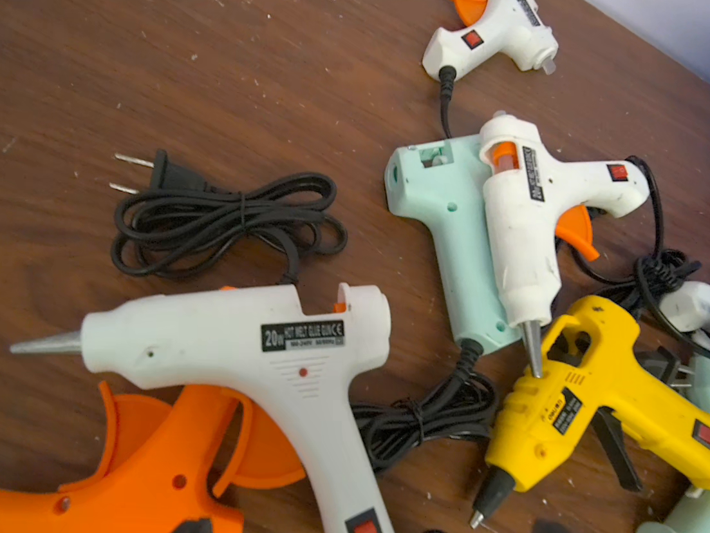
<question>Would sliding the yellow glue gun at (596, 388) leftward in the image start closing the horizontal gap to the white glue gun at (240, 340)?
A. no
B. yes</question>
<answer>B</answer>
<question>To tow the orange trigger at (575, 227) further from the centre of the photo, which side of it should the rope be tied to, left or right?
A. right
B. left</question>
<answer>A</answer>
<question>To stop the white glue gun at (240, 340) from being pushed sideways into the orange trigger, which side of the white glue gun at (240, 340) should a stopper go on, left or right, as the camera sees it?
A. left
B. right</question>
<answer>B</answer>
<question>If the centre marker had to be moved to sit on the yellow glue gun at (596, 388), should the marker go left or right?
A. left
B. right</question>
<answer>B</answer>
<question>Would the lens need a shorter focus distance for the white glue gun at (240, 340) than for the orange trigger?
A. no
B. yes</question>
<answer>B</answer>
